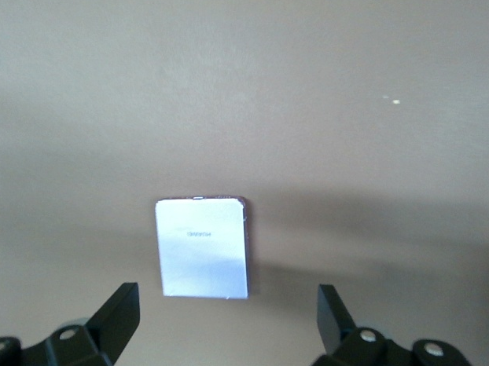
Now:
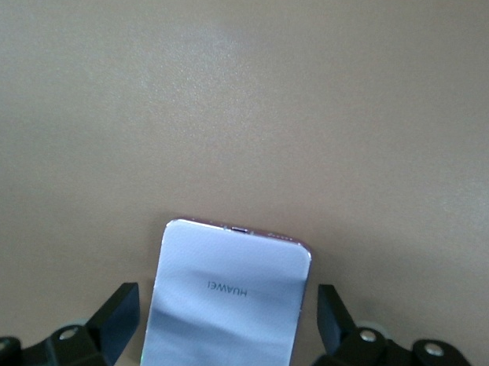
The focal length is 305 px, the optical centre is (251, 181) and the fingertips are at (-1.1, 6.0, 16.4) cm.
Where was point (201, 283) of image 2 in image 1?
[183, 234]
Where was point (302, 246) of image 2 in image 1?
[236, 199]
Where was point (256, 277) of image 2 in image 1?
[214, 223]
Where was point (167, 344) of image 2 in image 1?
[174, 272]
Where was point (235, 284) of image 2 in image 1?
[203, 230]
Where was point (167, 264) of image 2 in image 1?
[161, 227]
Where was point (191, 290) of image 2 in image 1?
[179, 239]
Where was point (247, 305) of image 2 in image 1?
[212, 241]
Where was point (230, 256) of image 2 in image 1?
[196, 214]
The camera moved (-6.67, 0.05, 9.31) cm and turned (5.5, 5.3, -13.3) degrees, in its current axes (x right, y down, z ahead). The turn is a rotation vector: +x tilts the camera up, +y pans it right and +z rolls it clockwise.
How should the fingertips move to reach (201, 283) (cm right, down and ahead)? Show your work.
Match in image 1: (183, 234)
Lens distortion: small
With the camera's turn undone = (183, 234) rotated by (-5.5, -5.3, 13.3) degrees = (137, 245)
Parallax in x = 137 − 201 = -64 px
Pixels from centre = 137 − 251 = -114 px
Depth = (focal length × move right − pixels from centre × move ahead) / parallax = (305 × (-6.67) − (-114) × 9.31) / (-64) = (-2034.35 − (-1061.34)) / (-64) = -973.01 / (-64) = 15.2 cm
Right of the camera = (x − centre x) × depth / focal length = (201 − 251) × 15.2 / 305 = -2.5 cm
Down from the camera = (y − centre y) × depth / focal length = (283 − 181) × 15.2 / 305 = 5.1 cm
From the fingertips = (right, down, depth) − fingertips = (-2.5, 5.1, 15.2) − (-1.1, 6.0, 16.4) = (-1.4, -0.9, -1.2) cm
If I closed now, would that point be between the fingertips? yes
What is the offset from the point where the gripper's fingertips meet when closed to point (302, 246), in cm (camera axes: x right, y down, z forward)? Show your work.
Match in image 1: (236, 199)
Lens distortion: small
With the camera's turn undone = (236, 199) rotated by (-5.5, -5.3, 13.3) degrees = (200, 221)
Parallax in x = 200 − 302 = -102 px
Pixels from centre = 200 − 251 = -51 px
Depth = (focal length × move right − pixels from centre × move ahead) / parallax = (305 × (-6.67) − (-51) × 9.31) / (-102) = (-2034.35 − (-474.81)) / (-102) = -1559.54 / (-102) = 15.3 cm
Right of the camera = (x − centre x) × depth / focal length = (302 − 251) × 15.3 / 305 = 2.6 cm
Down from the camera = (y − centre y) × depth / focal length = (246 − 181) × 15.3 / 305 = 3.3 cm
From the fingertips = (right, down, depth) − fingertips = (2.6, 3.3, 15.3) − (-1.1, 6.0, 16.4) = (3.7, -2.7, -1.1) cm
If I closed now, would that point be between the fingertips? no
